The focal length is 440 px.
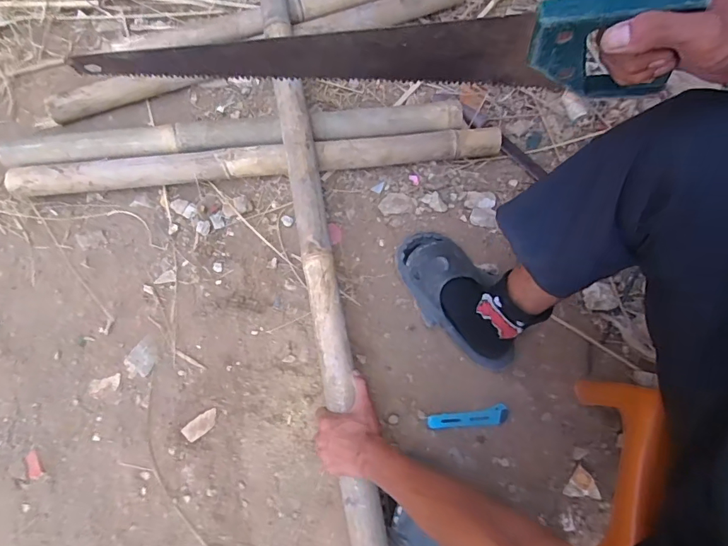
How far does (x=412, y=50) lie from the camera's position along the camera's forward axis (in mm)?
352

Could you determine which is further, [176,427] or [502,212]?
[176,427]

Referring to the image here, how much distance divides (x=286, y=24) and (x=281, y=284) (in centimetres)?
53.1

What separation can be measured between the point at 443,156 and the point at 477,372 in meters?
0.437

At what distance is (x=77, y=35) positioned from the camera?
1002 mm

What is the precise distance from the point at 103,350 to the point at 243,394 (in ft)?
0.877

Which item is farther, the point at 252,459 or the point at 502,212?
the point at 252,459

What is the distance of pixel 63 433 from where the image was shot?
29.12 inches

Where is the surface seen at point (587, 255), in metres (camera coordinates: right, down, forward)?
(0.257, -0.021, 0.519)

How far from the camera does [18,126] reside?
3.047 ft

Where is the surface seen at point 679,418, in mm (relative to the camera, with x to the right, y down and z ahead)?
(343, 159, 494)

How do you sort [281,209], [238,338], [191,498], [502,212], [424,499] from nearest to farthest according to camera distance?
1. [424,499]
2. [502,212]
3. [191,498]
4. [238,338]
5. [281,209]

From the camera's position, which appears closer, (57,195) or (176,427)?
(176,427)

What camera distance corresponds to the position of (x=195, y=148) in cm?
87.3

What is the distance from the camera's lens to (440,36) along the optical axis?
1.107 ft

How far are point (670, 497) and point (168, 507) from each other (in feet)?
2.288

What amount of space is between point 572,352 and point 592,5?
673mm

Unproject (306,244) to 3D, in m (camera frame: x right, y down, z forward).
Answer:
(-0.101, -0.050, 0.768)

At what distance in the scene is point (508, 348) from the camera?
0.804m

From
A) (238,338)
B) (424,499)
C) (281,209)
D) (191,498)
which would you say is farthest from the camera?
(281,209)

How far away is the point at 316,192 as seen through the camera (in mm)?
797

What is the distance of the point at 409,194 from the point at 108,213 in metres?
0.603

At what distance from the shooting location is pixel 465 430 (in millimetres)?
775
